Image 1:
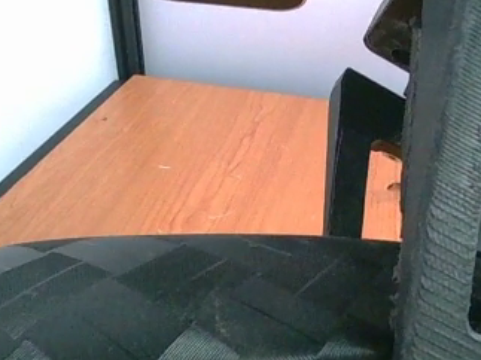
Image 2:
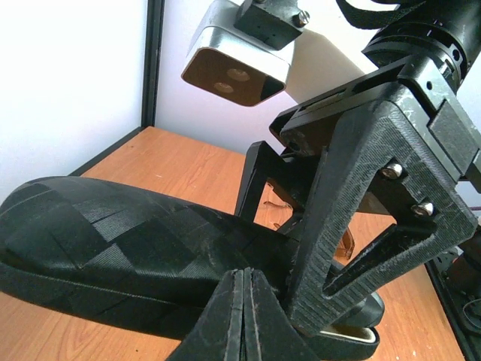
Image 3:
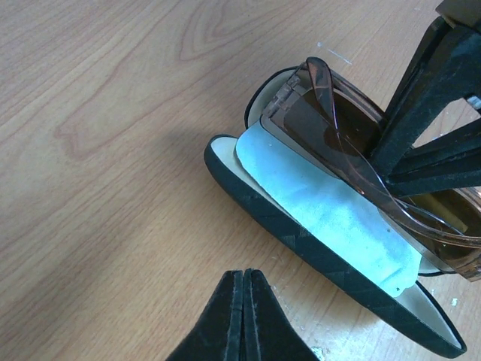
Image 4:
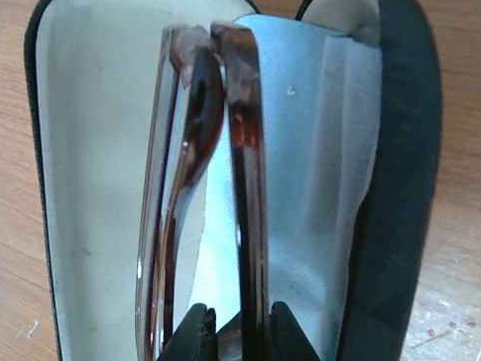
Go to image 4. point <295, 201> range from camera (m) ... 0.102
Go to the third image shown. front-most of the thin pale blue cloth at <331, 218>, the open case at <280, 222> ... open case
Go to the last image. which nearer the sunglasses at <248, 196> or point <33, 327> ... sunglasses at <248, 196>
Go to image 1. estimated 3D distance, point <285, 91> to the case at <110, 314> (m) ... 0.742
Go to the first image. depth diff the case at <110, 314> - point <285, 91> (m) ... -0.723
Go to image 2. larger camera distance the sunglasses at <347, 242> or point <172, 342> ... sunglasses at <347, 242>
